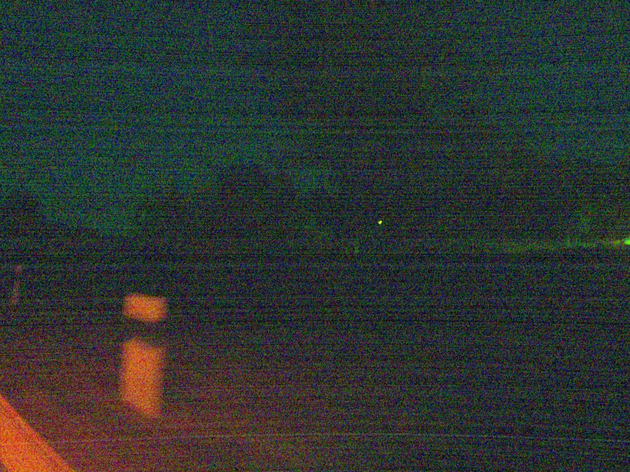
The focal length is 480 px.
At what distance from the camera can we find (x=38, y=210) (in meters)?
59.1

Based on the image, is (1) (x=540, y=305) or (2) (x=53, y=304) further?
(1) (x=540, y=305)

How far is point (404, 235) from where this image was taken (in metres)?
13.8

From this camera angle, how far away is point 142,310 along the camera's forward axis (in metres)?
13.8

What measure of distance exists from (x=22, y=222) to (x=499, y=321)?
5879 cm

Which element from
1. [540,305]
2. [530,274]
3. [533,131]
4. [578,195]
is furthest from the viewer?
[578,195]

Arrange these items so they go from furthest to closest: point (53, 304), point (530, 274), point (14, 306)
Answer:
point (530, 274)
point (53, 304)
point (14, 306)

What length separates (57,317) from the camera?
1155 cm

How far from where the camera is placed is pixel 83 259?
37.1 metres

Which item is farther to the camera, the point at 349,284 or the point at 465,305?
the point at 465,305

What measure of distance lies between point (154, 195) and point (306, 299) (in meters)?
37.9

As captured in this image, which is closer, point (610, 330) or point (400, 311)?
point (610, 330)

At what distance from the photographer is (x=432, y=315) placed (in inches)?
547

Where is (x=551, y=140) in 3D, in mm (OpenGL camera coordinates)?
(5847, 2295, -11485)

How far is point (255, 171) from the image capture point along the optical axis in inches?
2178

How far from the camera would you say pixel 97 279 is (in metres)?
26.8

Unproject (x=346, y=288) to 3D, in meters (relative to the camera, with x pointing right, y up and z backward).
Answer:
(0.90, -1.46, -13.59)

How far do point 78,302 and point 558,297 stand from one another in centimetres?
1689

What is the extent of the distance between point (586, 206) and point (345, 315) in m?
69.4

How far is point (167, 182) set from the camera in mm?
13560

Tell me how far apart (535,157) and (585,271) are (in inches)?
1043

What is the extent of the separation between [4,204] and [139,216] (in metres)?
22.0

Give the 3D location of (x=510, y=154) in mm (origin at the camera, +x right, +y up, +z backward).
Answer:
(5010, 2019, -12024)
